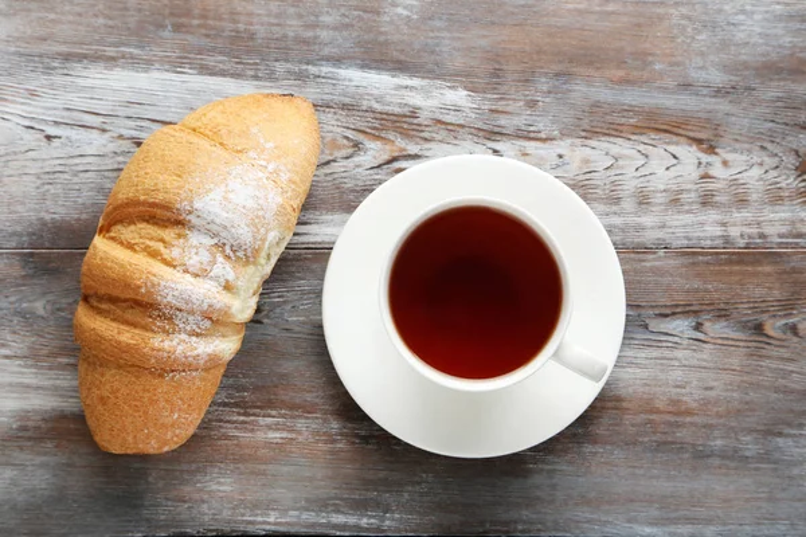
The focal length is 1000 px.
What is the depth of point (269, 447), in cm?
52.9
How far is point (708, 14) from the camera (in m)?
0.538
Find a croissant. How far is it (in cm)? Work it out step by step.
Pixel: (187, 263)
Edge pixels: (104, 449), (265, 94)
Size in pixels = sqrt((265 - 104)^2 + (449 - 94)^2) = 390 px
True size ≈ 18.3 cm
Distance = focal length * true size / size in pixels = 1000 * 18.3 / 390 = 46.9 cm
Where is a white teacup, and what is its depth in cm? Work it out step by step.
Pixel: (548, 348)
Edge pixels: (395, 243), (599, 380)
Size in pixels = sqrt((599 - 395)^2 + (380 - 243)^2) = 246 px
True size ≈ 10.8 cm
Distance = focal length * true size / size in pixels = 1000 * 10.8 / 246 = 43.9 cm
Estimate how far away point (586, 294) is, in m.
0.485
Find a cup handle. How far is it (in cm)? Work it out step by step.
Pixel: (580, 361)
Edge pixels: (558, 349), (605, 373)
Size in pixels = sqrt((605 - 558)^2 + (373 - 349)^2) = 53 px
True size ≈ 2.3 cm
Distance = focal length * true size / size in pixels = 1000 * 2.3 / 53 = 43.4 cm
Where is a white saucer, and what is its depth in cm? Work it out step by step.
Pixel: (422, 395)
Edge pixels: (382, 424), (564, 185)
Size in pixels = sqrt((564 - 382)^2 + (424 - 185)^2) = 300 px
True size ≈ 14.7 cm
Distance = focal length * true size / size in pixels = 1000 * 14.7 / 300 = 49.0 cm
